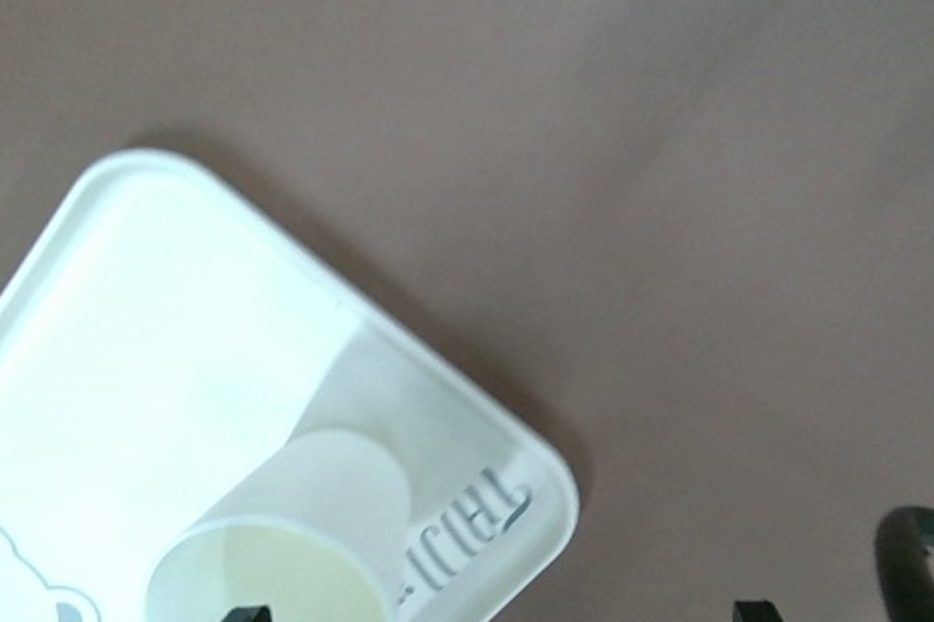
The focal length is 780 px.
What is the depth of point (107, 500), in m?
0.315
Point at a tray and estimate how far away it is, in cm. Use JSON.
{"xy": [127, 351], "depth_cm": 29.3}
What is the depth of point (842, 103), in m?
0.262
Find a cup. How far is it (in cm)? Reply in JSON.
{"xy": [290, 600], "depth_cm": 26.7}
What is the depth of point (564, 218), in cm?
27.7
